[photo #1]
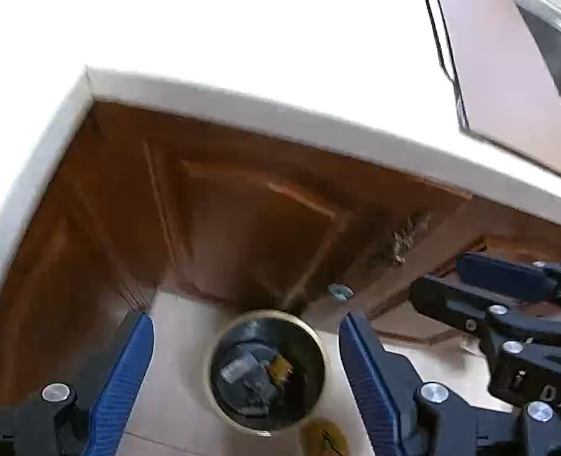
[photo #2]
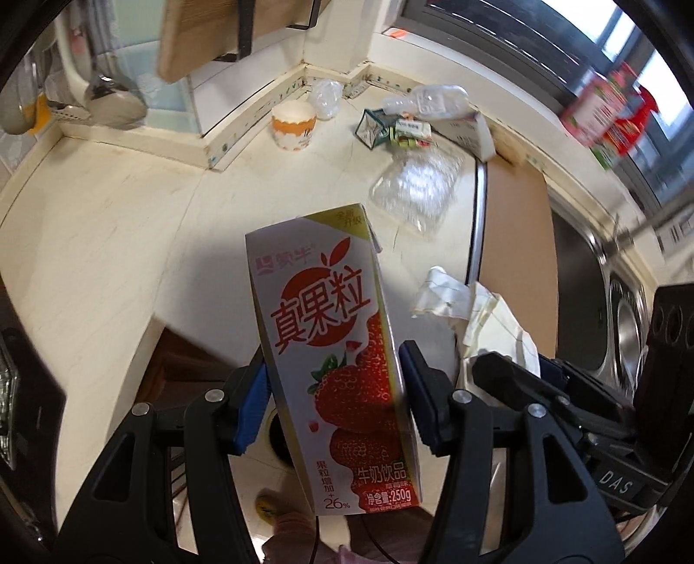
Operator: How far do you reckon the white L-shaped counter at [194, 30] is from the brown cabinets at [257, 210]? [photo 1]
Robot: Around 20 centimeters, point to point.
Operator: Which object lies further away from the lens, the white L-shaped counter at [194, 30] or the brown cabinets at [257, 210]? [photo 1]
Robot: The brown cabinets is more distant.
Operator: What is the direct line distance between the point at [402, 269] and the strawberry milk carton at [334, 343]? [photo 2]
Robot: ~20 centimeters
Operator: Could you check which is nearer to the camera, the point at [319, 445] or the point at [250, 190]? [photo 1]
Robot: The point at [250, 190], it seems.
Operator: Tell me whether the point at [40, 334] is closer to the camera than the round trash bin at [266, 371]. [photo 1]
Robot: Yes
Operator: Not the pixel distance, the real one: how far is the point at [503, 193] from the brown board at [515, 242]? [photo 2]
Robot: ~10 centimeters
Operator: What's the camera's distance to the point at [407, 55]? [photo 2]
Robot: Approximately 39 centimeters.
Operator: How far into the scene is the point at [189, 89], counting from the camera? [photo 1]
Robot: I'd say 26 centimeters.
